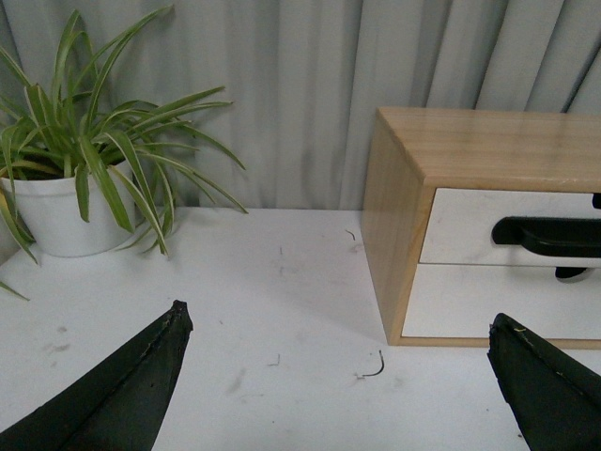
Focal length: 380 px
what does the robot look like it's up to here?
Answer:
it seems to be getting ready to open or close a drawer on the small cabinet, though the gripper isn't touching it yet.
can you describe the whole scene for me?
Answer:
a white, slightly marked surface has a leafy green plant on the left and a small wooden cabinet with white fronts and black handles on the right. a pale grey curtain hangs behind them. two dark gripper fingers poke in from the bottom corners.
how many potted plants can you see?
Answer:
just one
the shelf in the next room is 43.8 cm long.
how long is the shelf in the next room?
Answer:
43.8 cm
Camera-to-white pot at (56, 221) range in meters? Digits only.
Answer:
0.508
